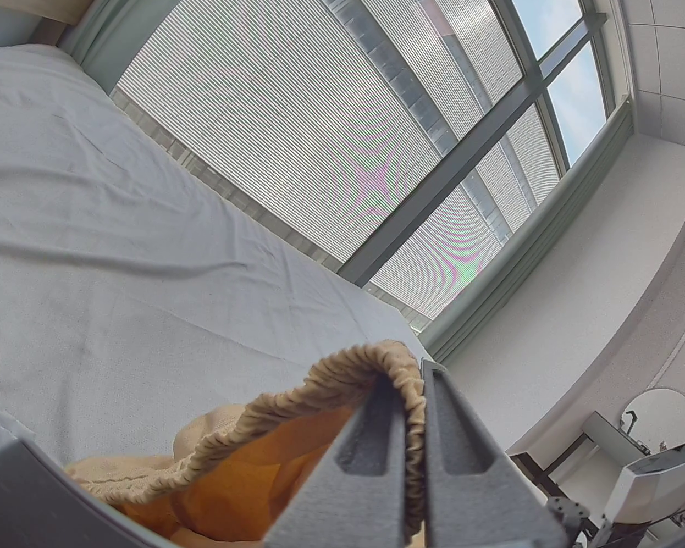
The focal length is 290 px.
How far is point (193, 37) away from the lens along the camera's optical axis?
77.6cm

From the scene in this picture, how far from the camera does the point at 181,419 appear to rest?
13.74 inches

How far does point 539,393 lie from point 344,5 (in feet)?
7.79

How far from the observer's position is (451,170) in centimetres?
134.9

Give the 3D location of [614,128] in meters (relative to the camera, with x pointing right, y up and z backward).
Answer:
(2.152, 1.097, -1.406)

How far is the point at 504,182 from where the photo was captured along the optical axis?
4.978 feet

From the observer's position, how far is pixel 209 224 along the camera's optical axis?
80.2 centimetres

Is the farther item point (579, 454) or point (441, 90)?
point (579, 454)

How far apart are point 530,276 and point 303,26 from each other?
84.56 inches

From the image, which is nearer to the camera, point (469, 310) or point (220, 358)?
point (220, 358)

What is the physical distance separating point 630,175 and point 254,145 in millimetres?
2759

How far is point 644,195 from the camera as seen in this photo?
136.1cm

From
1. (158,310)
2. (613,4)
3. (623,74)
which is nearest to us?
(158,310)

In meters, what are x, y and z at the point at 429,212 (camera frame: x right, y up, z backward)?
(0.442, 0.310, -1.398)

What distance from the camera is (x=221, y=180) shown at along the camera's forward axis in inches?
43.74

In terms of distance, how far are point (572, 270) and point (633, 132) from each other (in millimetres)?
1598

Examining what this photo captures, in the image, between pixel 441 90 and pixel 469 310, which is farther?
pixel 469 310

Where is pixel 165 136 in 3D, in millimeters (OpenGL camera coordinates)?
(-697, 478, -940)

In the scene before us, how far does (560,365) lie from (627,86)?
230.1cm

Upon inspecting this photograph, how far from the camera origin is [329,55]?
955 mm

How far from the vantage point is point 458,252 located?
5.549ft

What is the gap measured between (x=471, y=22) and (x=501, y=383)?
2.23 m

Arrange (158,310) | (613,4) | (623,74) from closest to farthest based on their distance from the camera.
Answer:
(158,310) → (613,4) → (623,74)
